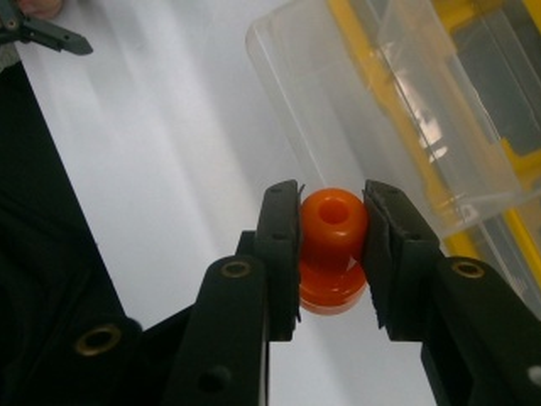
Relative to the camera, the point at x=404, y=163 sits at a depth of 34.0 centimeters.
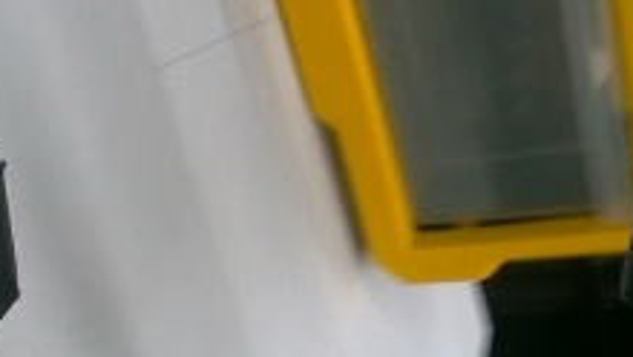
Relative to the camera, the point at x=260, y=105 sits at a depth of 20.8 centimeters.
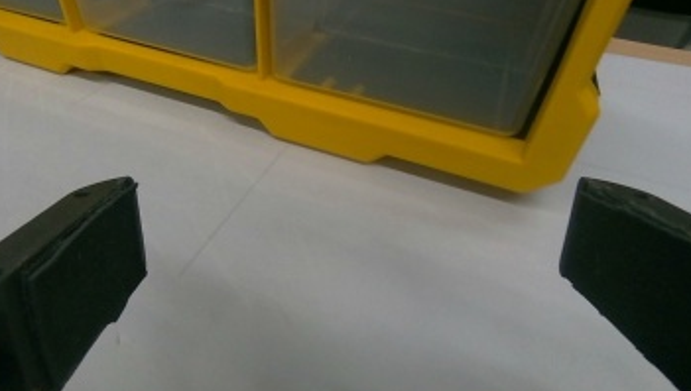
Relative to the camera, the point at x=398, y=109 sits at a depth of 18.6 centimeters.
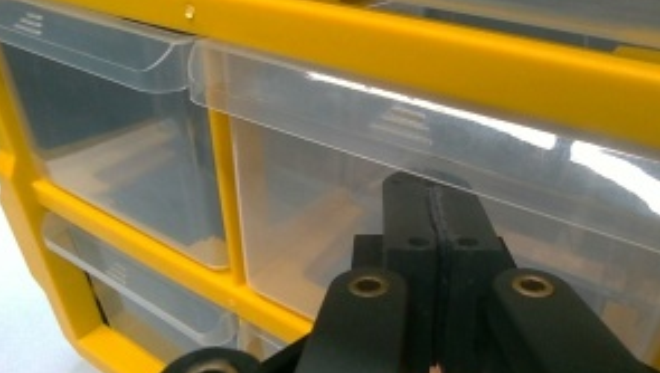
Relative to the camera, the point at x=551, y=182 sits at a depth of 8.4 centimeters.
